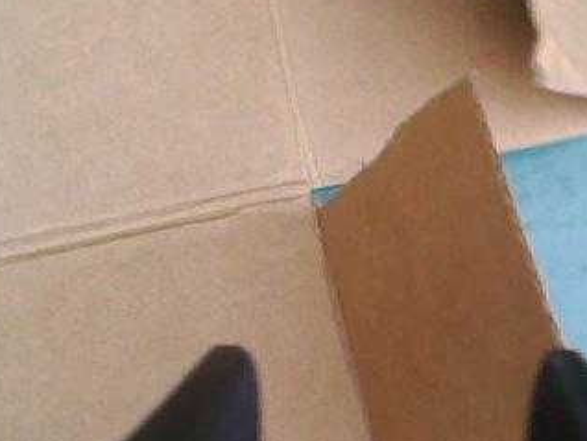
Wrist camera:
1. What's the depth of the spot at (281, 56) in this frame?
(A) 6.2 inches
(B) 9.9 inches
B
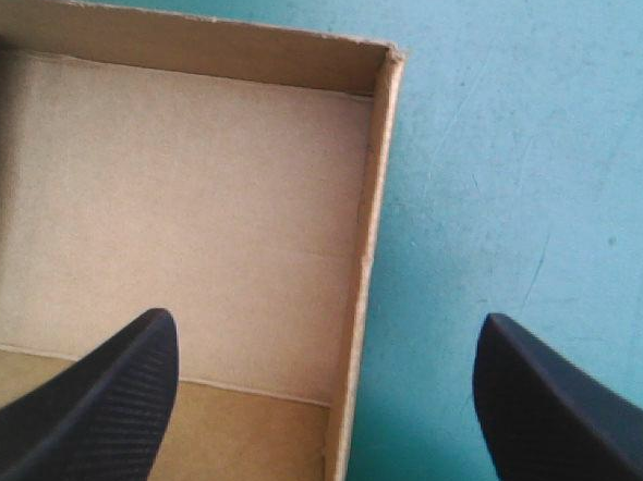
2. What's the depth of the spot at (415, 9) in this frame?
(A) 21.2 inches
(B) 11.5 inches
B
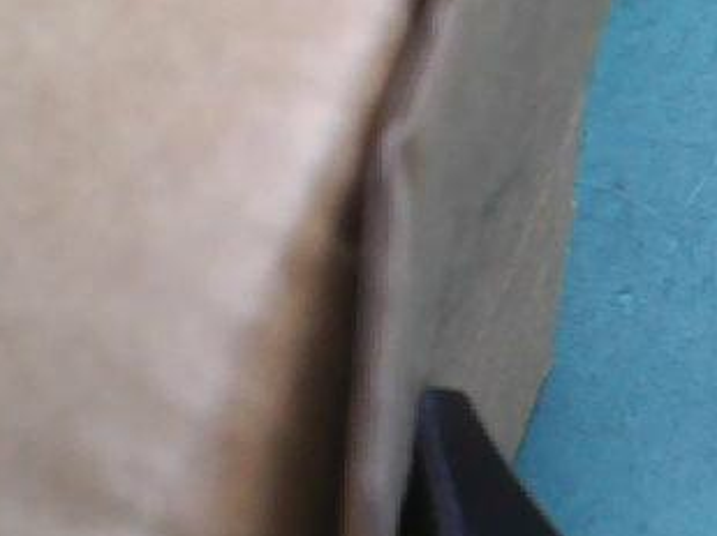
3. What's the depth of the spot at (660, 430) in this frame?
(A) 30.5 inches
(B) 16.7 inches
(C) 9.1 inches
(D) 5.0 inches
C
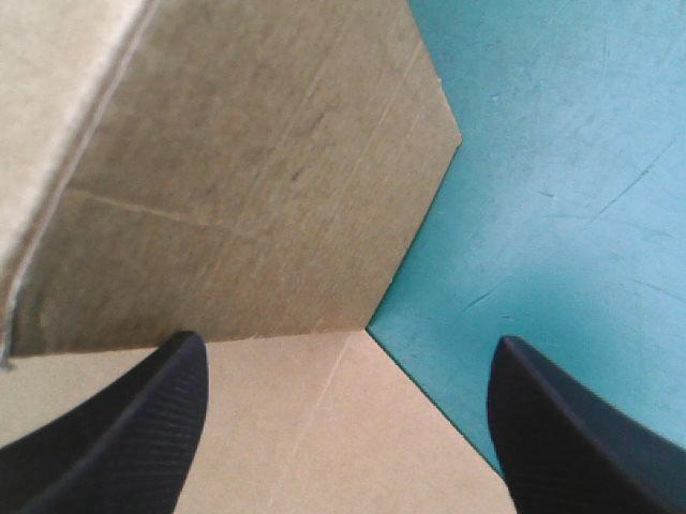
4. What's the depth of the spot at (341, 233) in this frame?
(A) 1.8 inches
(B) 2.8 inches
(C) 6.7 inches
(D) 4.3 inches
C
